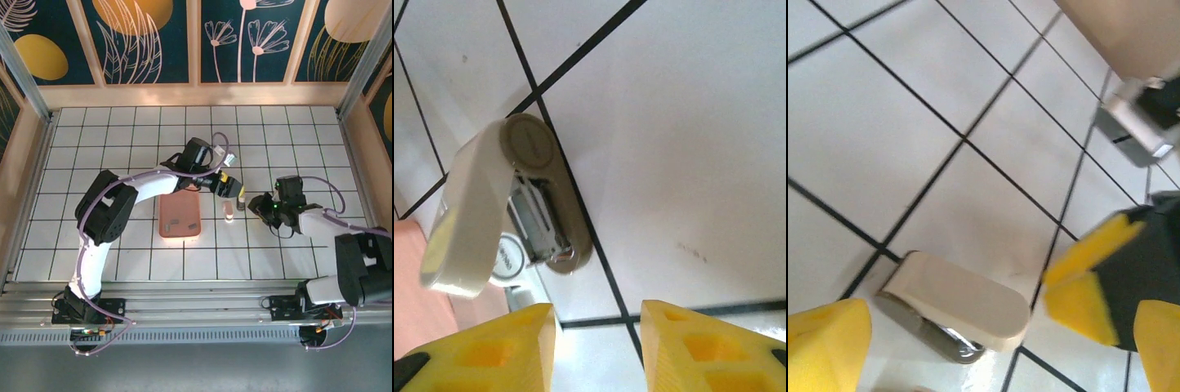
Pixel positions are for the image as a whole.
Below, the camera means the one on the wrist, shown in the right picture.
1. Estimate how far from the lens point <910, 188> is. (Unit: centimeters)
19.2 cm.
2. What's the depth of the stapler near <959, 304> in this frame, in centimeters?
13.5 cm.
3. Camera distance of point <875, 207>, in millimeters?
176 mm.
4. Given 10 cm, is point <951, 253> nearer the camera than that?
No.
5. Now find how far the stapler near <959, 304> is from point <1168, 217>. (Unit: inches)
3.8 in.
